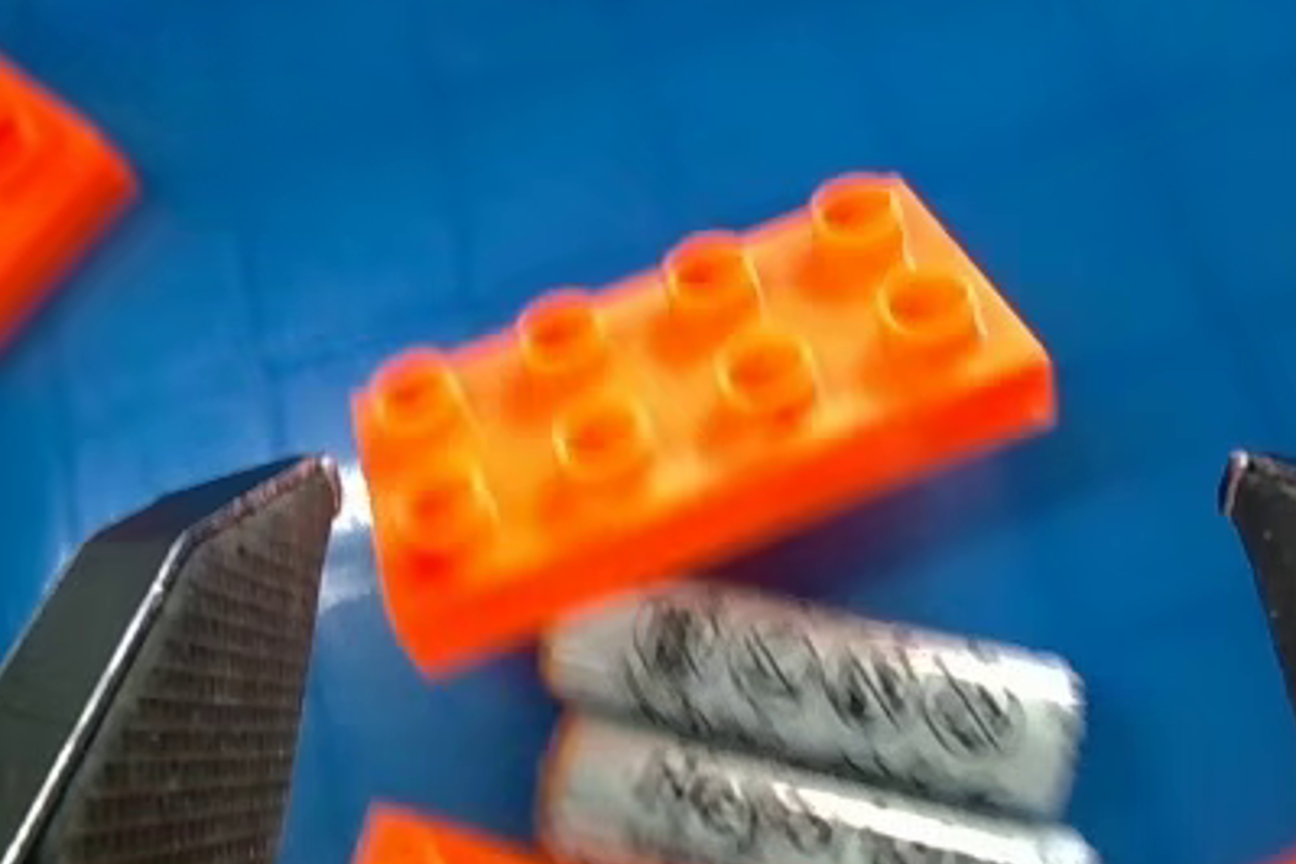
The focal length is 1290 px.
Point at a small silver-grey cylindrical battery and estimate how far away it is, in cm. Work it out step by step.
Pixel: (953, 719)
Endpoints: (549, 632), (1076, 745)
Size in the image = √((1076 - 549)² + (745 - 632)²) = 539 px
True size ≈ 4.9 cm
Depth = focal length · true size / size in the image = 1290 · 4.9 / 539 = 11.7 cm
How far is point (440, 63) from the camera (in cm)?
16.4
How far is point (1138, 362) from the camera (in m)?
0.136
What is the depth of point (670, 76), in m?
0.159
